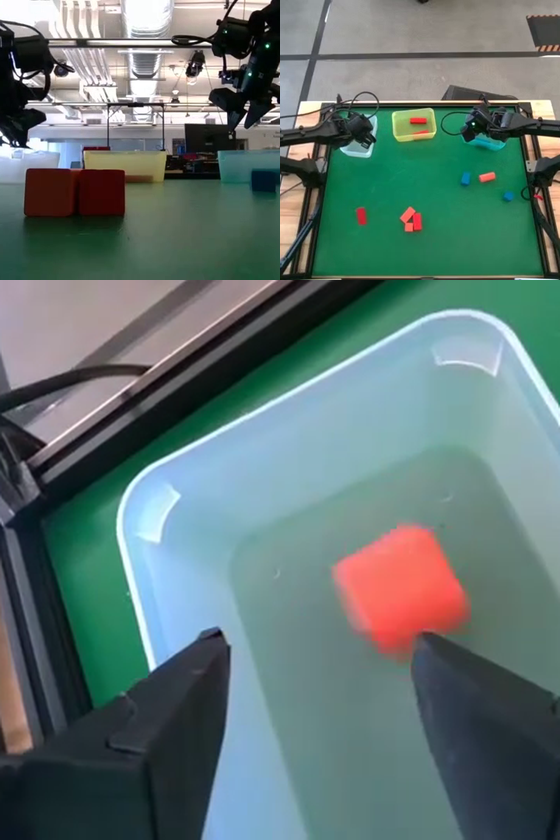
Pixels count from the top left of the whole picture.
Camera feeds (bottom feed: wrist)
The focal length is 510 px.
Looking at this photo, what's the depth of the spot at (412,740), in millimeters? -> 176 millimeters.
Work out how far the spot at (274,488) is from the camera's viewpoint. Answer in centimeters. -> 18.9 centimeters.
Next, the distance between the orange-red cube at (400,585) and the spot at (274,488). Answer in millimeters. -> 60 millimeters.
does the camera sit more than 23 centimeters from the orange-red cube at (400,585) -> No.
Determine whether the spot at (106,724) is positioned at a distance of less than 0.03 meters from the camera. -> No.
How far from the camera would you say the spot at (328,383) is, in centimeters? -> 14.8 centimeters.
